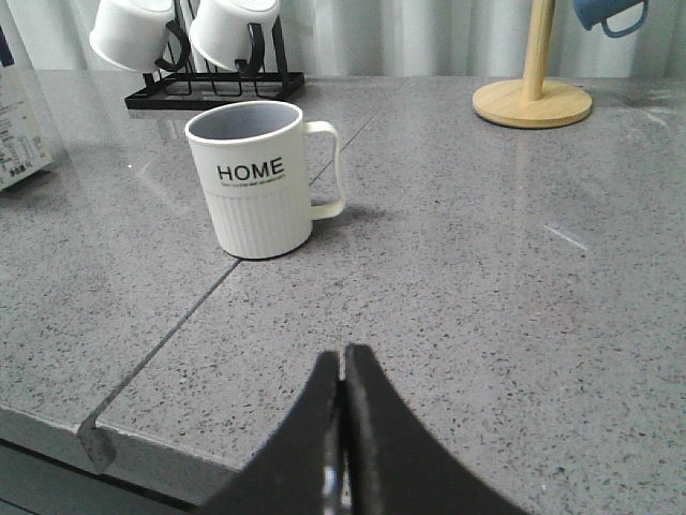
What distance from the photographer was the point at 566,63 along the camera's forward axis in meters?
0.716

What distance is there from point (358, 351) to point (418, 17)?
69.9 cm

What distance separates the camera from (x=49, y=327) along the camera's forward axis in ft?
1.141

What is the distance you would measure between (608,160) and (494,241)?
6.94 inches

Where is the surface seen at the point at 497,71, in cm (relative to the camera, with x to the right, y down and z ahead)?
(21.7, -23.8, 72.9)

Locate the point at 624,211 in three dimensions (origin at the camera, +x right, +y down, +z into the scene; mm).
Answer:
(216, -25, 405)

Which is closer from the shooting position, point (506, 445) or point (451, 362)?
point (506, 445)

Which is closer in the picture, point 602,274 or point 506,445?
point 506,445

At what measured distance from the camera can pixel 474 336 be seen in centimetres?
30.7

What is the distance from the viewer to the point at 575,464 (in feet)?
0.775

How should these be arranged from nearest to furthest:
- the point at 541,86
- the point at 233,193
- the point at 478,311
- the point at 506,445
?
the point at 506,445 < the point at 478,311 < the point at 233,193 < the point at 541,86

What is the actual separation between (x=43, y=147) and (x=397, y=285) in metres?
0.423

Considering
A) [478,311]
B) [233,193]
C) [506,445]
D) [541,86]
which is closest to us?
[506,445]

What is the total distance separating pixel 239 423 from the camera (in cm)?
27.0

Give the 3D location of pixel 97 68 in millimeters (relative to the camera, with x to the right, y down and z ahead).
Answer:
(-446, -325, 978)

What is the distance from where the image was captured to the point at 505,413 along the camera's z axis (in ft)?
0.857

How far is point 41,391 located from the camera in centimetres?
30.1

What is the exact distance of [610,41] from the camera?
26.69 inches

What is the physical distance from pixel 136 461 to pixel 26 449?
75mm

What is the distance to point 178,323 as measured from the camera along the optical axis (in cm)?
34.0

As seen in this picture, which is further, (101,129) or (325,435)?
(101,129)

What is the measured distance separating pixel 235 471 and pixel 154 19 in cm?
57.7

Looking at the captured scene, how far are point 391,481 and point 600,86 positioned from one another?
698mm
